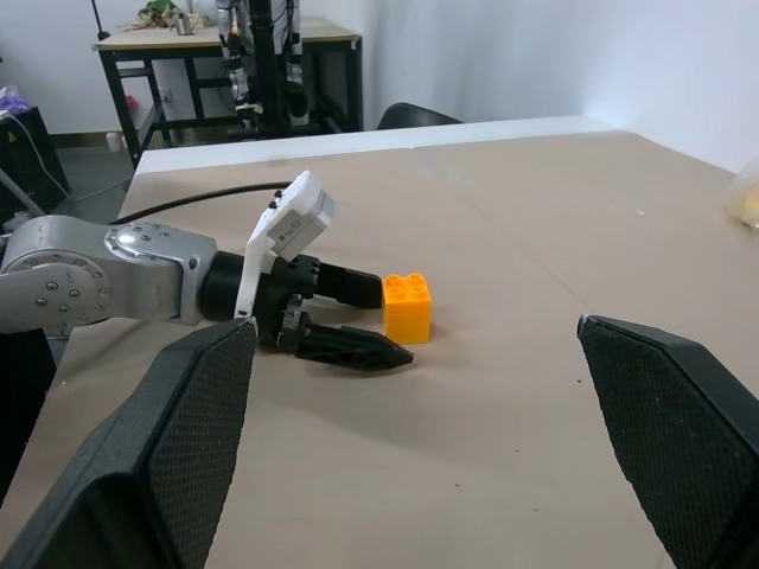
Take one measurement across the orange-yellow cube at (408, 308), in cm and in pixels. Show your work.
Real span ~ 3.1 cm
Opposite edges: (383, 308), (431, 308)
Span in pixels = 431 - 383 = 48 px
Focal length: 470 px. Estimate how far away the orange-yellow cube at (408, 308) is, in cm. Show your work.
Depth = focal length * real span / span in pixels = 470 * 3.1 / 48 = 30.4 cm
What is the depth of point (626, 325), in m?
0.09
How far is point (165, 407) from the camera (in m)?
0.06
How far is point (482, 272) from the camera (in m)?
0.40
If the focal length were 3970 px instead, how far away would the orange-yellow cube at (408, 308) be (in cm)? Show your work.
Depth = focal length * real span / span in pixels = 3970 * 3.1 / 48 = 256.4 cm
